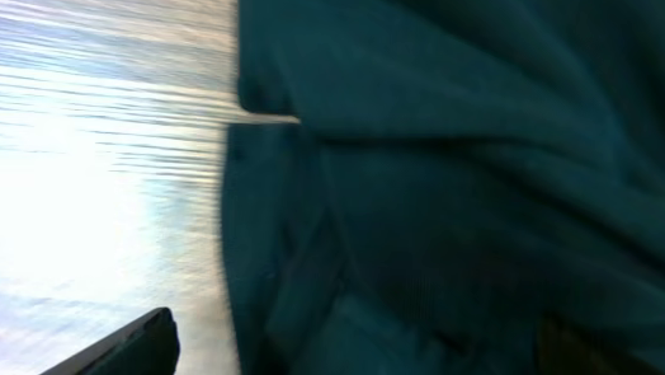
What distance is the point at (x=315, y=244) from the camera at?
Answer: 14.7 cm
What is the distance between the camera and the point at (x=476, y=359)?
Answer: 15.2 cm
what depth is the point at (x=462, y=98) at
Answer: 15.8 cm
